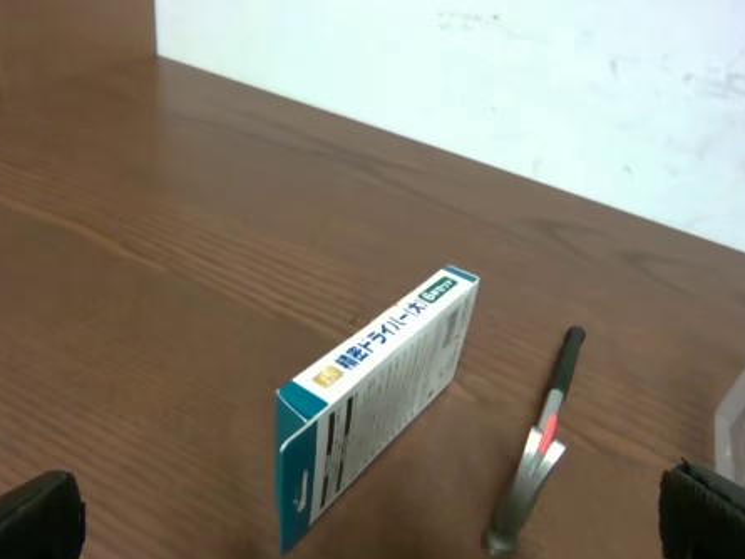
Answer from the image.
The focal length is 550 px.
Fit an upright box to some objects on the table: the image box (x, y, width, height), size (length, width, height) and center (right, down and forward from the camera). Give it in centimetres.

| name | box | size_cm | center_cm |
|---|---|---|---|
| white screwdriver set box | [276, 266, 203, 286] | [13.8, 2.7, 7.9] | [0.2, 5.9, 26.2] |

